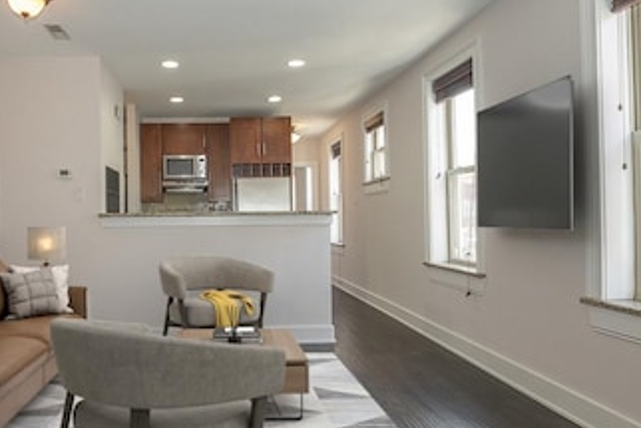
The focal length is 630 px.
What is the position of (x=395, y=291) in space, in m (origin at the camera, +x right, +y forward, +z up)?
(0.78, 7.24, -0.87)

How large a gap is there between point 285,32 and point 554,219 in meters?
2.58

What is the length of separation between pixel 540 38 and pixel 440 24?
118 cm

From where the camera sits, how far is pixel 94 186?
5.64 m

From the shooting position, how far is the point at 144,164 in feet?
28.5

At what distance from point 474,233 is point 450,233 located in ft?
1.59

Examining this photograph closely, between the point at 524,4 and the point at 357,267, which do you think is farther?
the point at 357,267

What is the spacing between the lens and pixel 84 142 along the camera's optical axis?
5570mm

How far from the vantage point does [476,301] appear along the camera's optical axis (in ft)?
16.9

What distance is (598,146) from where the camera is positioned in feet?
12.0

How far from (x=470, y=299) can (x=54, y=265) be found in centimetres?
329

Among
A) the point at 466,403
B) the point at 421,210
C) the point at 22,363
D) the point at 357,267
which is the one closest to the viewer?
the point at 22,363

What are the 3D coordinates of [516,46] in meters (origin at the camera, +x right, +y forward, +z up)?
(1.27, 4.52, 1.12)

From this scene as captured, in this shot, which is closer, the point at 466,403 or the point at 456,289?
the point at 466,403

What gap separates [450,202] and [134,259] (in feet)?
9.63

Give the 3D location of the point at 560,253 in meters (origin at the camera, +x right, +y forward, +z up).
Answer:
(1.38, 4.01, -0.24)

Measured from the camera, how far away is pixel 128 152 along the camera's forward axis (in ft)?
25.6

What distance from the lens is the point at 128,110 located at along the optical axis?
25.7ft

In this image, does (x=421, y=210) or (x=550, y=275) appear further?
(x=421, y=210)

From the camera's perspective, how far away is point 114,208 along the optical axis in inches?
252

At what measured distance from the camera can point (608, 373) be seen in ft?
11.7

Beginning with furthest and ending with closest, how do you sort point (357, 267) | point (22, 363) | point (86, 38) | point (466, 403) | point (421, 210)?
point (357, 267), point (421, 210), point (86, 38), point (466, 403), point (22, 363)

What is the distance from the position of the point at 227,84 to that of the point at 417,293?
298 cm
